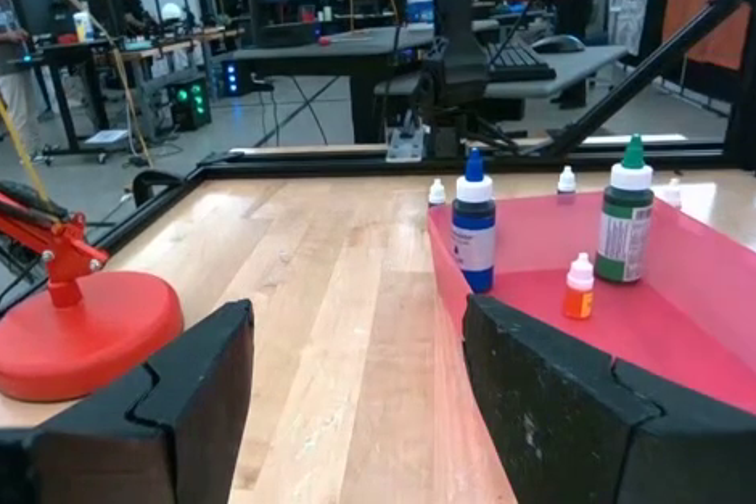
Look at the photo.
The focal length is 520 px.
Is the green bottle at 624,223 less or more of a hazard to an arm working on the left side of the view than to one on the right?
less

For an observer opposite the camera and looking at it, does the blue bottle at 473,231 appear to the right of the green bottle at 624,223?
yes

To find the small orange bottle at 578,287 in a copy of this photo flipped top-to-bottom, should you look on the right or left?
right

